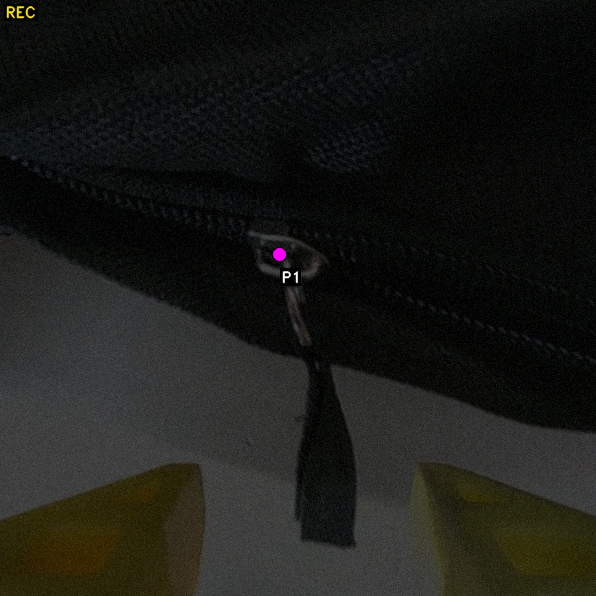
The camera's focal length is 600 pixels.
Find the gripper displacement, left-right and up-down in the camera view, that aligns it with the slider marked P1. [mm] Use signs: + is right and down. (-5, -29)
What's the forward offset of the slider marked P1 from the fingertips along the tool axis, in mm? 28
